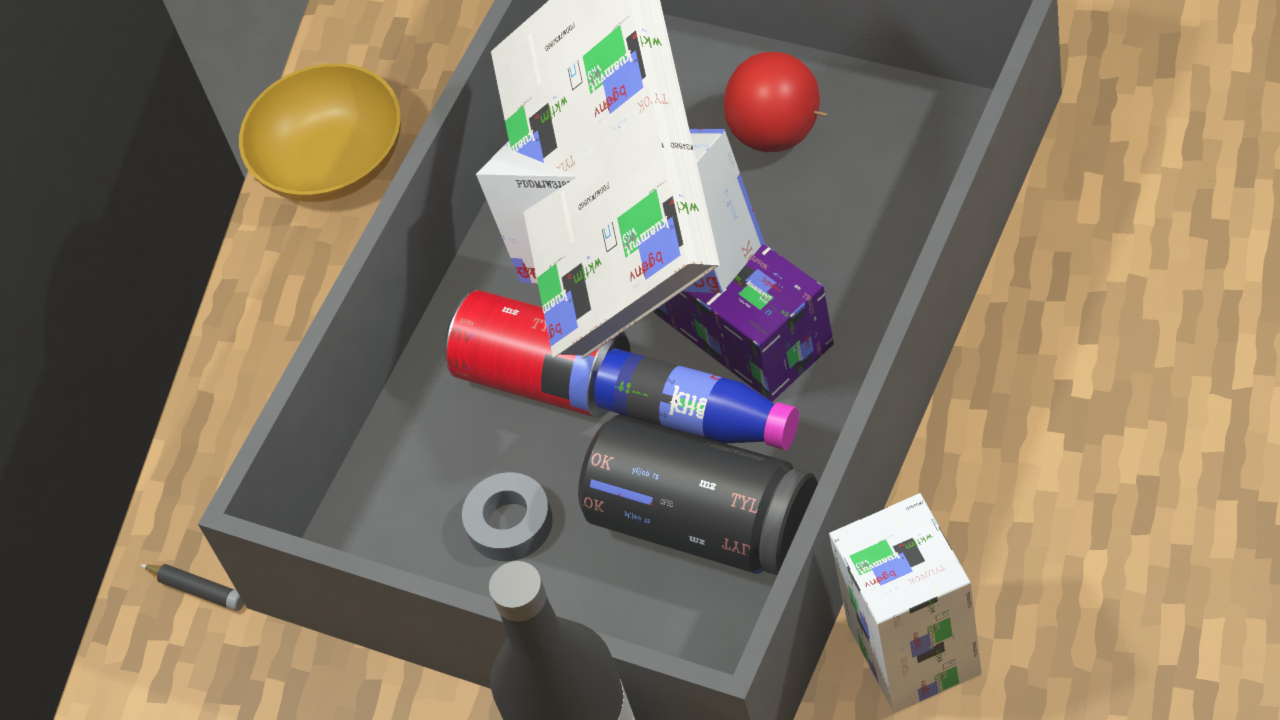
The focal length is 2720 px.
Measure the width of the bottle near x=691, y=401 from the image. 0.04 m
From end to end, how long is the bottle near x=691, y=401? 0.14 m
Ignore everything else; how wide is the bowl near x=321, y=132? 0.12 m
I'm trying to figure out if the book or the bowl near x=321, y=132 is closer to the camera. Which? The book
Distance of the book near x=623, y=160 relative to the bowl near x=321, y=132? 0.41 m
